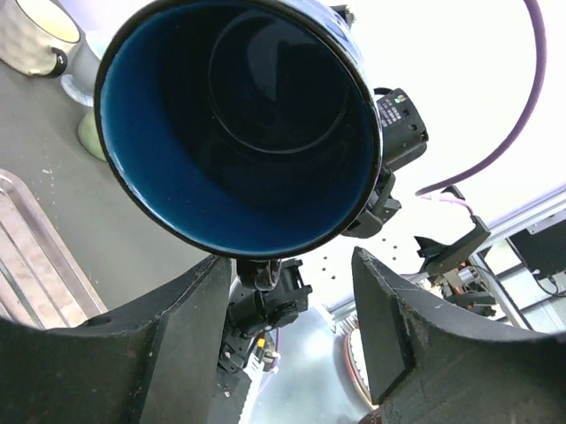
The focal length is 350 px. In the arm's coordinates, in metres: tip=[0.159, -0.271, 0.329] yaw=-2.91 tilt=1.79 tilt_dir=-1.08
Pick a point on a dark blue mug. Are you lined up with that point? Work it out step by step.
Dark blue mug: at (239, 127)
Going straight down, the gripper lands at: (269, 270)
Gap right in the picture ≈ -0.049 m
Gap up in the picture ≈ 0.046 m
Picture right, in the arm's axes = (cos(yaw), sin(yaw)) = (cos(-2.91), sin(-2.91)) = (-0.973, -0.230)
Picture up, in the arm's axes = (-sin(yaw), cos(yaw)) = (0.230, -0.973)
Move = gap right × picture right + gap up × picture up = -0.049 × (-0.973, -0.230) + 0.046 × (0.230, -0.973) = (0.058, -0.033) m
Target = tip + move = (0.159, -0.271) + (0.058, -0.033) = (0.217, -0.304) m
Distance to move = √(0.058² + (-0.033)²) = 0.067 m
Lined up (within 0.02 m)? 0.067 ≥ 0.02, so no
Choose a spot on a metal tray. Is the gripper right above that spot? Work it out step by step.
Metal tray: at (46, 291)
Going straight down, the gripper lands at: (269, 270)
Gap right in the picture ≈ -0.047 m
Gap up in the picture ≈ 0.152 m, after correcting for the viewing angle (in raw pixels, the point is below the landing spot)
Picture right, in the arm's axes = (cos(yaw), sin(yaw)) = (cos(-2.91), sin(-2.91)) = (-0.973, -0.230)
Picture up, in the arm's axes = (-sin(yaw), cos(yaw)) = (0.230, -0.973)
Move = gap right × picture right + gap up × picture up = -0.047 × (-0.973, -0.230) + 0.152 × (0.230, -0.973) = (0.081, -0.137) m
Target = tip + move = (0.159, -0.271) + (0.081, -0.137) = (0.240, -0.408) m
Distance to move = √(0.081² + (-0.137)²) = 0.159 m
Lined up (within 0.02 m)? 0.159 ≥ 0.02, so no
